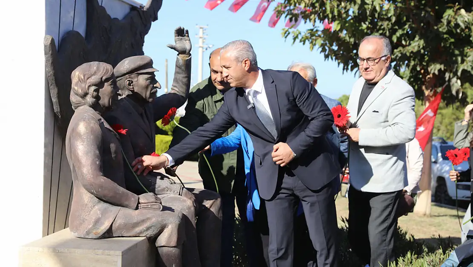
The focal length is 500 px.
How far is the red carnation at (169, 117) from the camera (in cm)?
391.0
